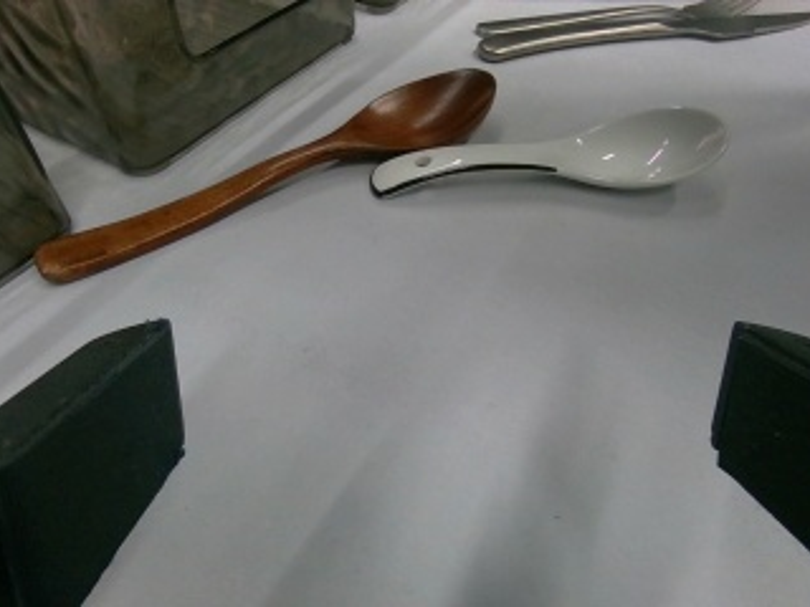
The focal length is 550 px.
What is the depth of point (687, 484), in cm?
14.0
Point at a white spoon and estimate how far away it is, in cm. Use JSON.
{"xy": [644, 150], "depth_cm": 21.1}
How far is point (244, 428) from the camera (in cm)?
14.5
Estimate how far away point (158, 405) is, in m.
0.078
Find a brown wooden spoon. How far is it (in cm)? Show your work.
Pixel: (429, 112)
Edge pixels: (34, 257), (495, 90)
Apparent span = √((495 - 34)² + (257 - 90)²) = 490 px
Physical span ≈ 17.8 cm
Depth = focal length · physical span / apparent span = 550 · 17.8 / 490 = 20.0 cm
